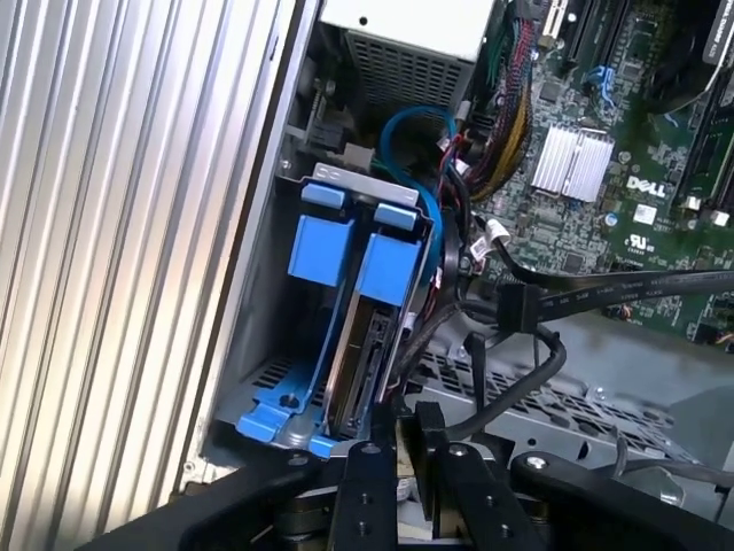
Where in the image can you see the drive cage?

(x=344, y=178)

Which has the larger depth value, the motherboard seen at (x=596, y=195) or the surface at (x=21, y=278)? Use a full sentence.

Of the motherboard seen at (x=596, y=195) and the surface at (x=21, y=278), the more remote from the camera is the surface at (x=21, y=278).

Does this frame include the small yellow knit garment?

No.

